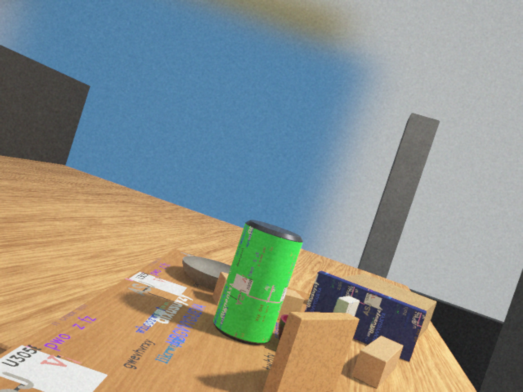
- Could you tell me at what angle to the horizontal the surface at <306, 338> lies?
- 90 degrees
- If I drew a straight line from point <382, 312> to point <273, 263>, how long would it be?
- 23.2 centimetres
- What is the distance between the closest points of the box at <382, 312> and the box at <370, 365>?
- 5.1 centimetres
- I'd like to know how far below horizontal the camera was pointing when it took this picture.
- 2 degrees
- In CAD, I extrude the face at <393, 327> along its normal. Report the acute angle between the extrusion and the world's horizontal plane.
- 0 degrees
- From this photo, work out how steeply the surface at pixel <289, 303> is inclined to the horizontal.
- 90 degrees
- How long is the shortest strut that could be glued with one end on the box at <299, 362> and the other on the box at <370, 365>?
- 5.8 centimetres
